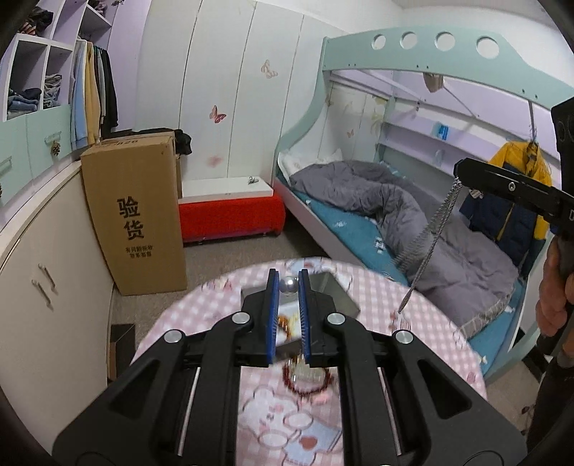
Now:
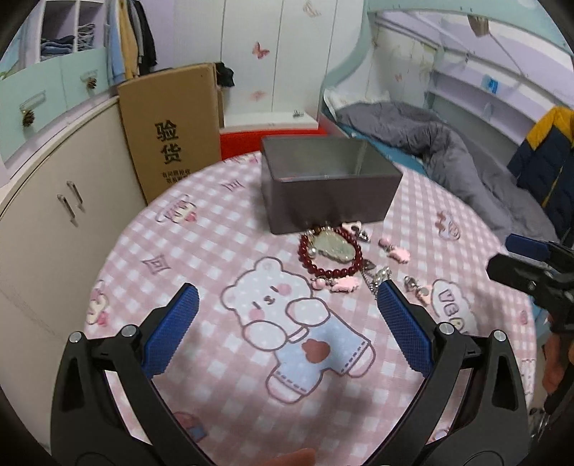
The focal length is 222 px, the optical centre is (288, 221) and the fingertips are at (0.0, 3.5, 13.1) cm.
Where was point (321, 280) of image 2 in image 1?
[303, 400]
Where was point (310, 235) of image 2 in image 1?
[289, 365]
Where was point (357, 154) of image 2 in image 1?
[320, 282]
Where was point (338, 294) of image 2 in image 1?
[317, 406]
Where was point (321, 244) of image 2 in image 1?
[298, 371]
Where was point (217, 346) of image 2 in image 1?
[243, 452]
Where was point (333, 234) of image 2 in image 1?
[306, 365]
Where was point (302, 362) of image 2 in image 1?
[301, 450]
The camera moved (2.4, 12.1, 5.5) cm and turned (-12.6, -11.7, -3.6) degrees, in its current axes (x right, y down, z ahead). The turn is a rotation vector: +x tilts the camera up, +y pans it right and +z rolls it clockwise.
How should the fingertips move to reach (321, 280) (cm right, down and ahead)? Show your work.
In image 1: (303, 400)
Lens distortion: too large to triangulate
Depth by eye ≈ 18.4 cm
Right of the camera ≈ 2.8 cm
Down from the camera ≈ 5.1 cm
Offset = (right, down, depth) - fingertips = (2.8, 5.1, 18.4) - (0.0, 3.5, 13.1) = (2.8, 1.6, 5.3) cm
If I closed now, would that point be between the fingertips? no
